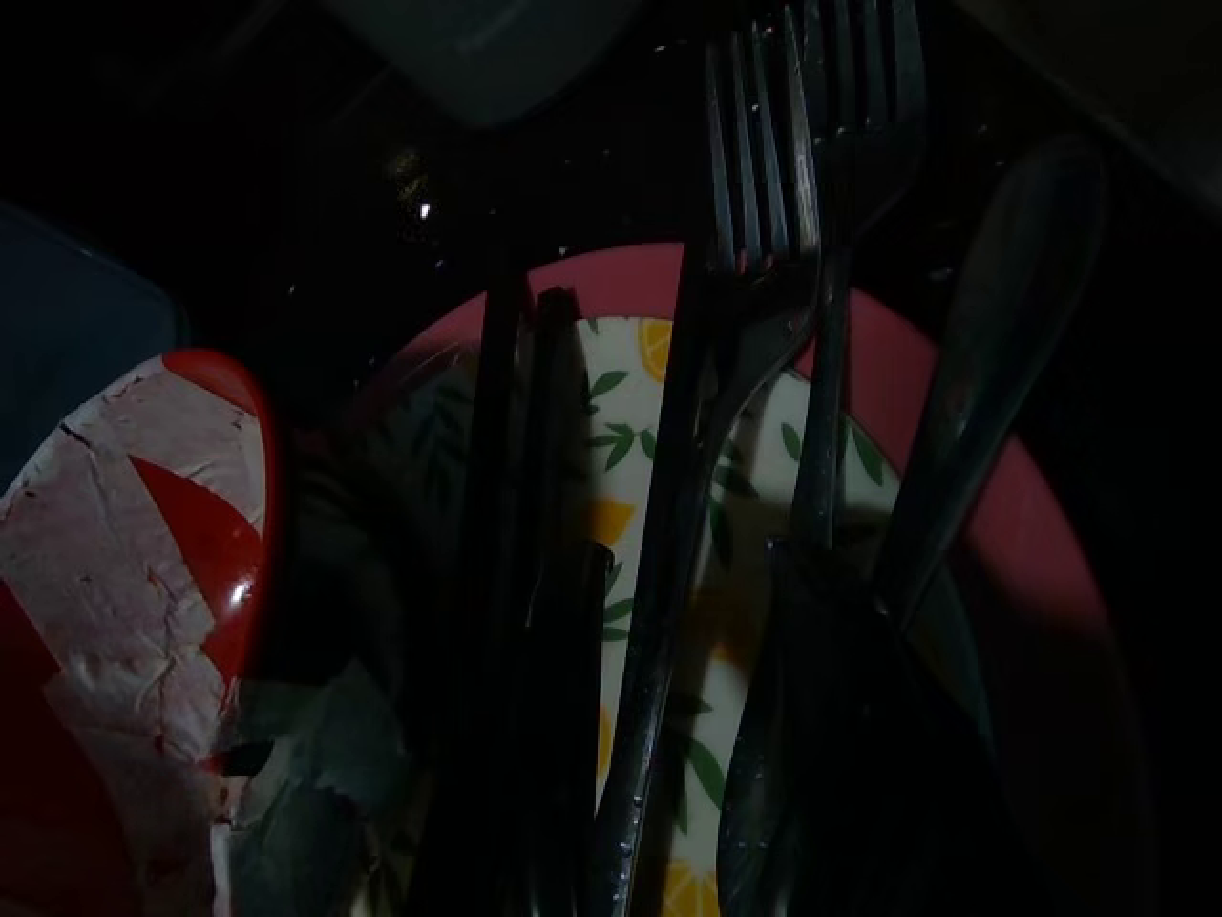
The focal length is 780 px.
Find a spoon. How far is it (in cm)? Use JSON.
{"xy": [993, 325], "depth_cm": 10.8}
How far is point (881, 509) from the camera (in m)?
0.126
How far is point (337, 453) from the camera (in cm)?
21.5
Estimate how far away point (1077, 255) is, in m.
0.107
